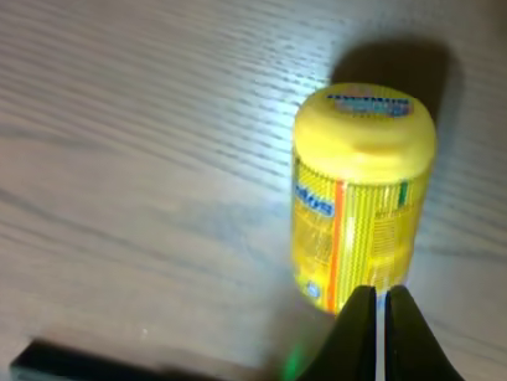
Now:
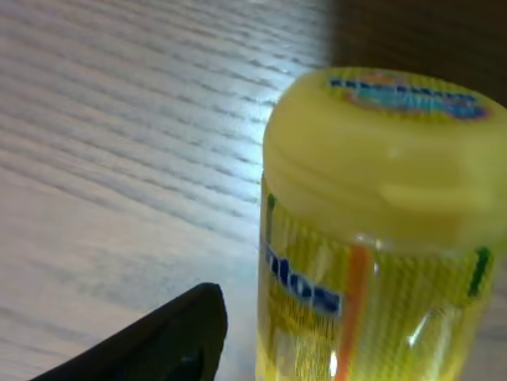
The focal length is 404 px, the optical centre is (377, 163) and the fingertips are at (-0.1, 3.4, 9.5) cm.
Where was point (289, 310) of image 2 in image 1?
[307, 216]
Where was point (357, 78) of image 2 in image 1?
[342, 93]
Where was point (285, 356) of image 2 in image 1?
[307, 242]
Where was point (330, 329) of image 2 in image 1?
[328, 224]
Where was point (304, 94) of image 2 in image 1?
[313, 103]
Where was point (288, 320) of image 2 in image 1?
[307, 222]
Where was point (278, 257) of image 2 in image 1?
[301, 188]
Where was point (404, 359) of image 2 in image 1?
[364, 240]
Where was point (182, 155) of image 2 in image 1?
[239, 135]
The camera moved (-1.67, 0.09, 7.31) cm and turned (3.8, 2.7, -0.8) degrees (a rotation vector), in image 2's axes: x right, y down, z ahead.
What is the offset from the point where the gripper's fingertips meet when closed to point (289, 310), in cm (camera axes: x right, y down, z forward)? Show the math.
Match in image 1: (307, 216)
Lens distortion: small
Corrected for the turn = (307, 216) rotated by (-3.8, -2.7, 0.8) degrees = (285, 243)
Parallax in y = 243 − 310 = -67 px
Pixels from centre = 243 − 163 = 80 px
Depth = (focal length × move down − pixels from centre × move ahead) ÷ parallax = (404 × 0.09 − 80 × 7.31) ÷ (-67) = (36.36 − 584.8) ÷ (-67) = -548.44 ÷ (-67) = 8.2 cm
Right of the camera = (x − centre x) × depth ÷ focal length = (289 − 377) × 8.2 ÷ 404 = -1.8 cm
Down from the camera = (y − centre y) × depth ÷ focal length = (310 − 163) × 8.2 ÷ 404 = 3.0 cm
From the fingertips = (right, down, depth) − fingertips = (-1.8, 3.0, 8.2) − (-0.1, 3.4, 9.5) = (-1.7, -0.4, -1.3) cm
Is that point where the fingertips would close? yes
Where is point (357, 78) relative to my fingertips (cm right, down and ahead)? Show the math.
Match in image 1: (342, 93)
Lens distortion: small
Corrected for the turn = (342, 93) rotated by (-3.8, -2.7, 0.8) degrees = (324, 119)
Parallax in y = 119 − 78 = 41 px
Pixels from centre = 119 − 163 = -44 px
Depth = (focal length × move down − pixels from centre × move ahead) ÷ parallax = (404 × 0.09 − (-44) × 7.31) ÷ 41 = (36.36 − (-321.64)) ÷ 41 = 358 ÷ 41 = 8.7 cm
Right of the camera = (x − centre x) × depth ÷ focal length = (357 − 377) × 8.7 ÷ 404 = -0.4 cm
Down from the camera = (y − centre y) × depth ÷ focal length = (78 − 163) × 8.7 ÷ 404 = -1.8 cm
From the fingertips = (right, down, depth) − fingertips = (-0.4, -1.8, 8.7) − (-0.1, 3.4, 9.5) = (-0.3, -5.2, -0.8) cm
Is that point where the fingertips would close? no
